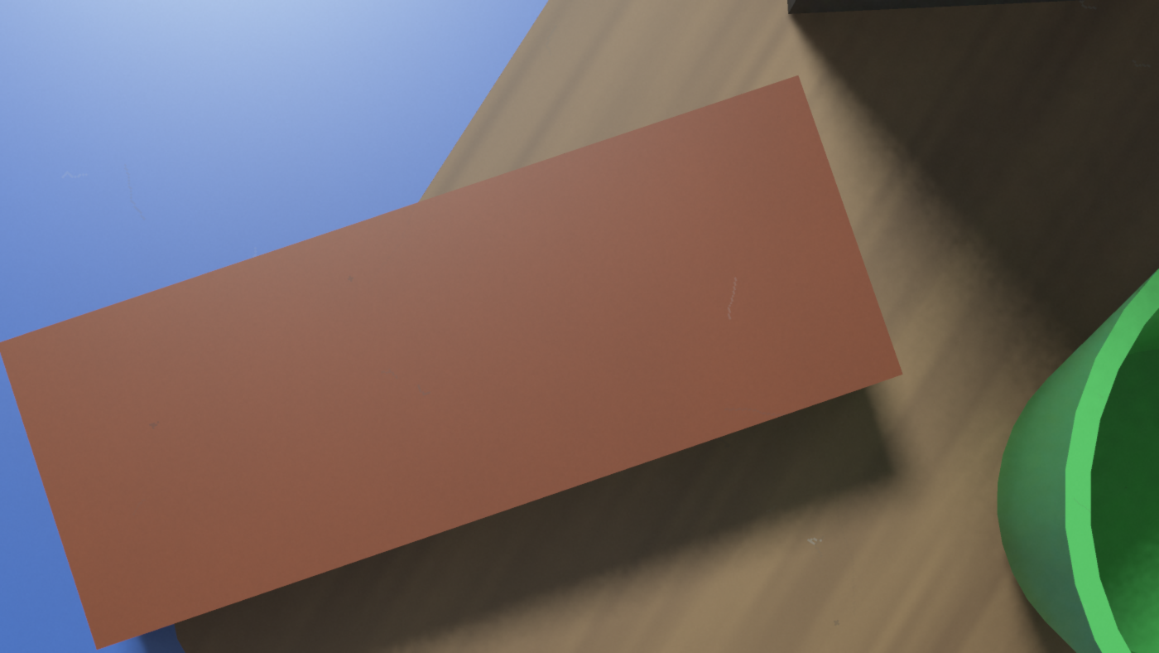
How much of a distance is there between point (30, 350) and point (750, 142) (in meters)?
0.11

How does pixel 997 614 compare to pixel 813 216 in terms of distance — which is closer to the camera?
pixel 813 216

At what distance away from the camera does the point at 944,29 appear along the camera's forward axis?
372 mm

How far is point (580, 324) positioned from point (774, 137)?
39mm

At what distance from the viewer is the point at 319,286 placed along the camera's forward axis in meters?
0.33

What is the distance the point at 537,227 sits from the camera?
33.2 centimetres

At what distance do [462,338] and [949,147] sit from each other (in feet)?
0.30

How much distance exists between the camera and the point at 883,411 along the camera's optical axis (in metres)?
0.37

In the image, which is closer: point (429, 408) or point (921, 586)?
point (429, 408)

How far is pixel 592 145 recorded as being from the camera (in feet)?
1.09

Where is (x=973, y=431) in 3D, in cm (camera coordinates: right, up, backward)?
(6.3, -1.7, -36.7)

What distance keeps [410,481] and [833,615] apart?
0.253 ft

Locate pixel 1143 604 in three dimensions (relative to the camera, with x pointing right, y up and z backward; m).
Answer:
(0.088, -0.044, -0.362)

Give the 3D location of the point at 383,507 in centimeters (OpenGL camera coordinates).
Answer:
(-2.8, -2.6, -32.8)

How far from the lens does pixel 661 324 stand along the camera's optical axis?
331 mm

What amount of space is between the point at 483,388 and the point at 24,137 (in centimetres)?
9.2

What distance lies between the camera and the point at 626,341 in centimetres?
33.1

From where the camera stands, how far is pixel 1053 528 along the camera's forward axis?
0.935 ft

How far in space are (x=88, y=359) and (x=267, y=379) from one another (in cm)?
2.6

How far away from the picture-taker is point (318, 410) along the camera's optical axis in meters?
0.33

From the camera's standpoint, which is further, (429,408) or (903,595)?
(903,595)
